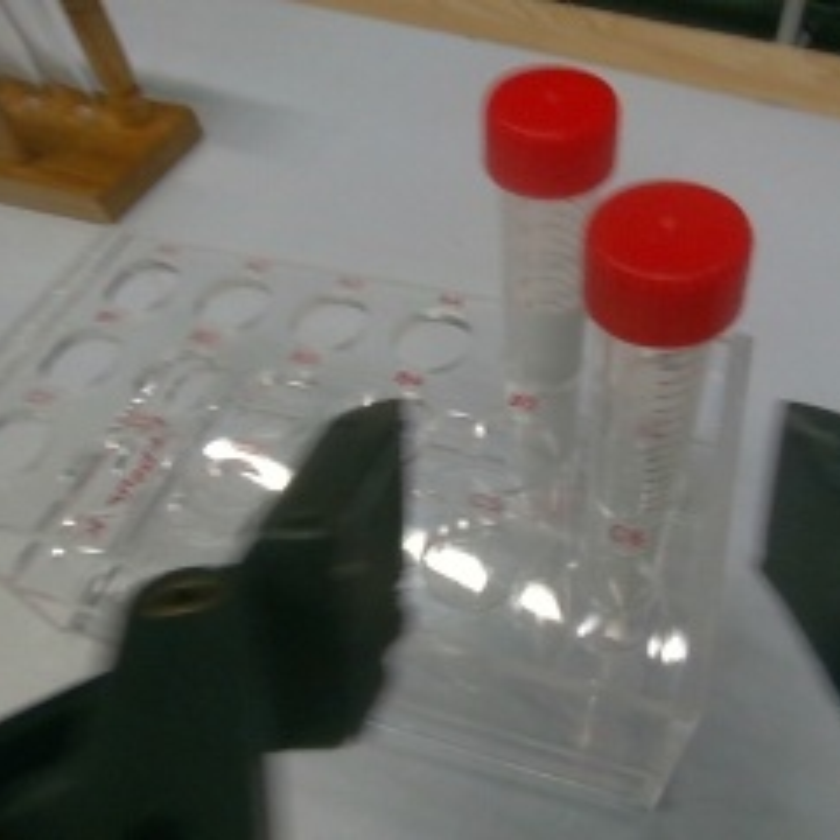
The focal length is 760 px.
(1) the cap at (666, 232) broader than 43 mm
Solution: No
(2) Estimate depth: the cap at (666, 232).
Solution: 92 mm
